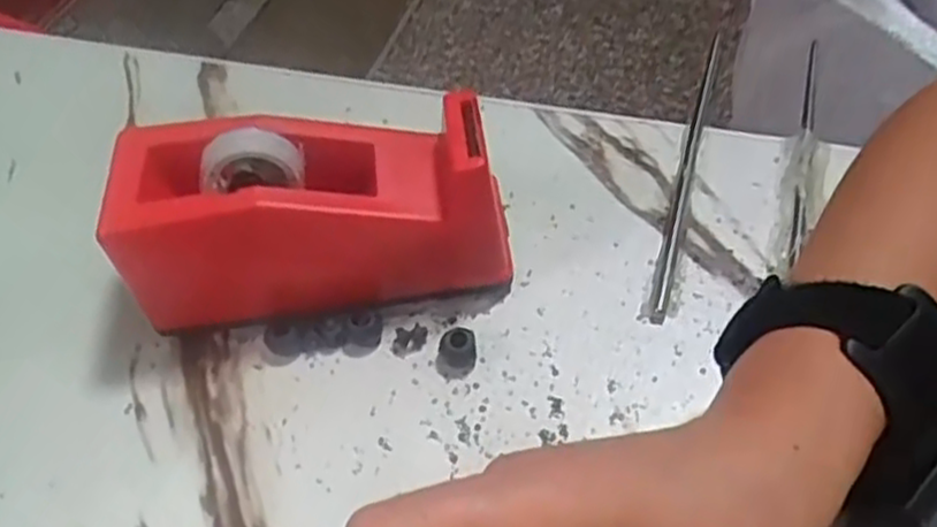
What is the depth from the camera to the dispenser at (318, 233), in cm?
33.7
